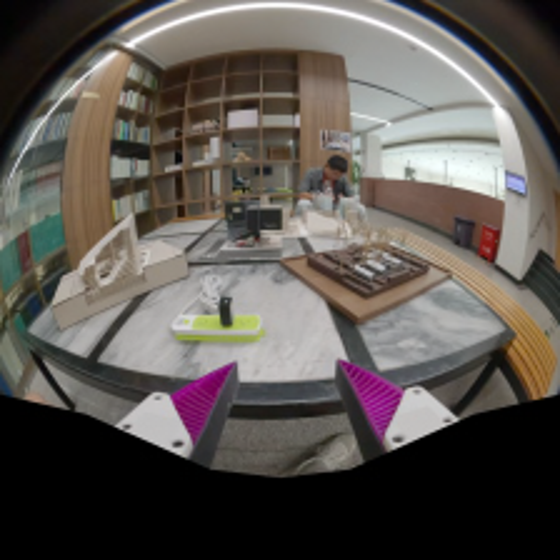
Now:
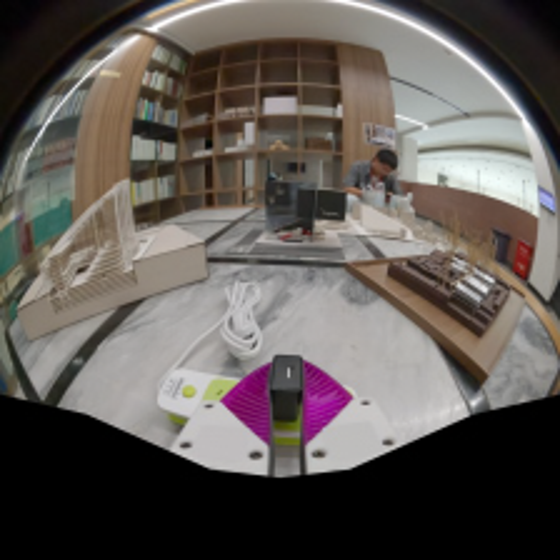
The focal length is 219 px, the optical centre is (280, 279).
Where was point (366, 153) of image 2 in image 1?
[321, 159]
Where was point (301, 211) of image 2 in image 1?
[249, 225]
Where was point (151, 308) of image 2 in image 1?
[157, 295]
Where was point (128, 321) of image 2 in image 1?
[144, 303]
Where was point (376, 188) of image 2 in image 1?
[325, 193]
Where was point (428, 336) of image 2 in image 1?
[321, 298]
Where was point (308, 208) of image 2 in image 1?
[254, 224]
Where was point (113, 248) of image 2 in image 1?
[130, 260]
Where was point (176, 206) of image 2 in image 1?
[151, 218]
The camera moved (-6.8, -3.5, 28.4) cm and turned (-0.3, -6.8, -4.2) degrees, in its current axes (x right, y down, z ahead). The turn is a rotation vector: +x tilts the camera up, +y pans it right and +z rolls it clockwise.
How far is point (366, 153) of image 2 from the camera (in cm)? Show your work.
Same point in image 1: (321, 159)
Lens distortion: too large to triangulate
Depth ≈ 222.5 cm
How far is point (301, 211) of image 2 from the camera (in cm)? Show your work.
Same point in image 1: (249, 225)
Lens distortion: small
Without the rotation = (249, 225) rotated by (0.3, 6.8, 4.2) degrees = (279, 223)
Shift in x = 279 - 301 = -22 px
Pixels from centre = 279 - 280 = -1 px
Depth = (focal length * move right - pixels from centre * move ahead) / shift = (219 * (-6.8) - (-1) * 28.4) / (-22) = (-1489.2 - (-28.4)) / (-22) = -1460.8 / (-22) = 66.4 cm
